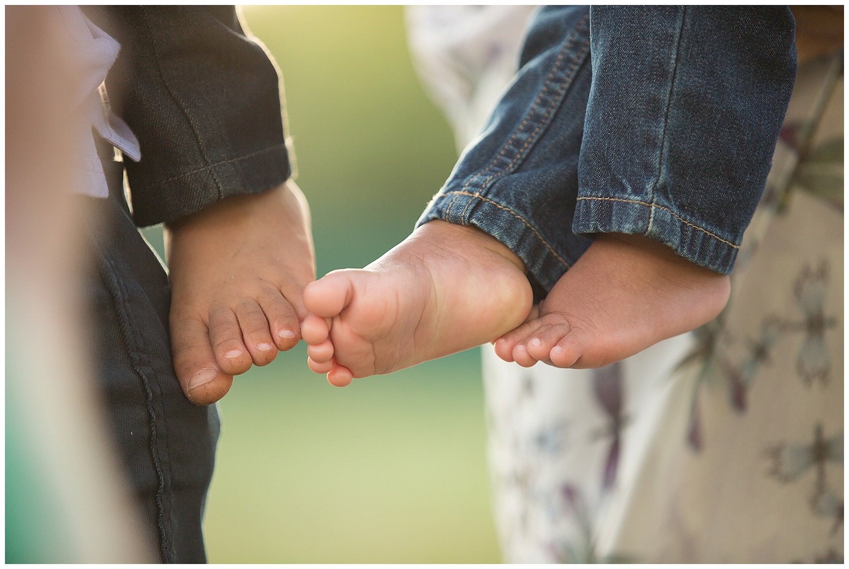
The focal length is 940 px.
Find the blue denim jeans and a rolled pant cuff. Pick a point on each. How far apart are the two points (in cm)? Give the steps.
Blue denim jeans: at (630, 133), depth ≈ 49.9 cm
Rolled pant cuff: at (655, 228), depth ≈ 49.5 cm
Gap in the image plane ≈ 5.2 cm
Depth gap = 49.9 − 49.5 = 0.4 cm
Straight-line distance = √(gap in the image plane² + depth gap²) = √(5.2² + 0.4²) = 5.2 cm
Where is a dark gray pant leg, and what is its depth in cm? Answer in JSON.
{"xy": [145, 383], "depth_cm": 45.2}
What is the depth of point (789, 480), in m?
0.674
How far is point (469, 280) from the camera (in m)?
0.509
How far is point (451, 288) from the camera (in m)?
0.507
